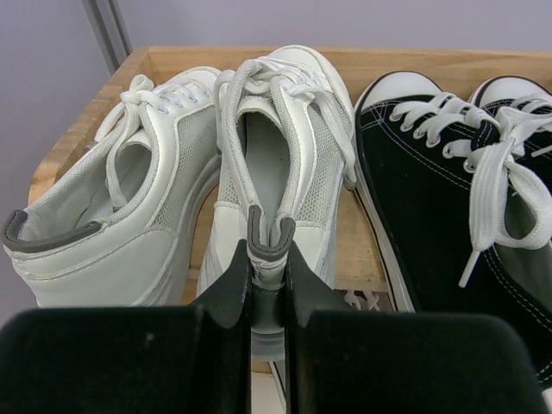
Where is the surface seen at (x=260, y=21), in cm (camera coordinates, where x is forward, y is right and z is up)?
(40.8, -2.0, 22.7)

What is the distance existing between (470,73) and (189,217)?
10.91 inches

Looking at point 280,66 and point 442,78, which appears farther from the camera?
point 442,78

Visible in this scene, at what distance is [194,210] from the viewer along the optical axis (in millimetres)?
207

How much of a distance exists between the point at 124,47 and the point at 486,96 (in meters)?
0.42

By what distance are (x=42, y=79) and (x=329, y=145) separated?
34.6cm

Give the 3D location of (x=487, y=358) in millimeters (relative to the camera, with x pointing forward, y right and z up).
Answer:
(31, 20, -14)

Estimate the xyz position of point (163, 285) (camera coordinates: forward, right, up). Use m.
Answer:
(0.168, -0.057, -0.038)

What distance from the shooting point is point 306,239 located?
5.71 inches

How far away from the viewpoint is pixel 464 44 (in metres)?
0.39

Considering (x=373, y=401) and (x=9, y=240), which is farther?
(x=9, y=240)

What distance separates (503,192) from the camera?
0.476ft

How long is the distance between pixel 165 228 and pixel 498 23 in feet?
1.36

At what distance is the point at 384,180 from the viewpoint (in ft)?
0.71

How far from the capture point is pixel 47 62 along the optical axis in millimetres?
361

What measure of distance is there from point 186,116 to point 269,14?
0.28 metres

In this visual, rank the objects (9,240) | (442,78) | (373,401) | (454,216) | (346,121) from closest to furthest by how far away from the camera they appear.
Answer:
1. (373,401)
2. (9,240)
3. (454,216)
4. (346,121)
5. (442,78)

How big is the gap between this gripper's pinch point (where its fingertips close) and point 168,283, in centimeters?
6.0

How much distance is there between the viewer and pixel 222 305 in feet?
0.26

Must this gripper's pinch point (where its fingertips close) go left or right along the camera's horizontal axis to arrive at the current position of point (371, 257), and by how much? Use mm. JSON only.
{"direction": "right", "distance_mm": 63}

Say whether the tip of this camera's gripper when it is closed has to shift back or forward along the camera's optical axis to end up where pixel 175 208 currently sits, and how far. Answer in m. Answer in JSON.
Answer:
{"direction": "forward", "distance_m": 0.026}

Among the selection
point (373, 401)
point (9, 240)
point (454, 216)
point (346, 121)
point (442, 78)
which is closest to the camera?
point (373, 401)

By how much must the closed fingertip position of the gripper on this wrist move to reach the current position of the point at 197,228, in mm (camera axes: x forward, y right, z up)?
(77, -50, 5)

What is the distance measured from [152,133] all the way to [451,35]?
0.37m

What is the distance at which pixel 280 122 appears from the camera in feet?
0.52

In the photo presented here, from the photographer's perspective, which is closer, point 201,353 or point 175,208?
point 201,353

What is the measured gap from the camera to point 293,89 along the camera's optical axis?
0.17m
